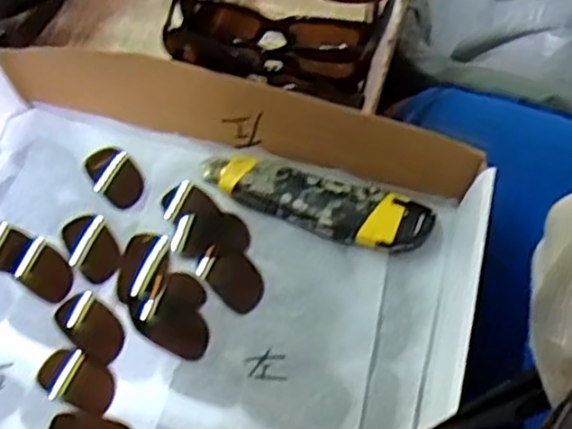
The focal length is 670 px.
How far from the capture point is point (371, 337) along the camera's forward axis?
1.365 feet

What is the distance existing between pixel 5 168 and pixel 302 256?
0.219 meters

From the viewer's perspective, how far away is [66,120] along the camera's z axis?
1.588 ft

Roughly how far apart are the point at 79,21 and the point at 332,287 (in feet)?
1.034

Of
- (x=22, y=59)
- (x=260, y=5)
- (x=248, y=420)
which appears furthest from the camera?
(x=260, y=5)

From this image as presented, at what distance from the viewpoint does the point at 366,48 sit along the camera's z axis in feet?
1.573

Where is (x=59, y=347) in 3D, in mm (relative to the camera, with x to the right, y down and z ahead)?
(-144, 84, 422)

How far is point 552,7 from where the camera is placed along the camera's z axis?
39.19 inches

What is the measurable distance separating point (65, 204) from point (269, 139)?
14.8 cm

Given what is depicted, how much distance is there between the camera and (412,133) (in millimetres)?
418

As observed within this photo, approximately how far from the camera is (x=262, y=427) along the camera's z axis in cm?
39.8

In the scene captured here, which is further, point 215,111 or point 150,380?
point 215,111

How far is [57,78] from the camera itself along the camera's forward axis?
18.39 inches

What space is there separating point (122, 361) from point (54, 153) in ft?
0.530

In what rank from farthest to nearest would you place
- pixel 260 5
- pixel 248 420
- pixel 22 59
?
1. pixel 260 5
2. pixel 22 59
3. pixel 248 420

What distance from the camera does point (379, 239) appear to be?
43.1cm

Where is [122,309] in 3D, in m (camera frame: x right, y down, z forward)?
(-0.106, 0.061, 0.430)

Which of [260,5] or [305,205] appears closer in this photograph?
[305,205]

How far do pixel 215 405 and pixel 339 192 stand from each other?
0.517 ft

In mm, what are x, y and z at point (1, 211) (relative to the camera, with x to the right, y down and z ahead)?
(-194, -2, 454)

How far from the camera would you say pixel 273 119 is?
454 mm

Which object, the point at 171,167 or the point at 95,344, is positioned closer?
the point at 95,344

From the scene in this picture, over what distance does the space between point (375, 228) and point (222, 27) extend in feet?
0.624
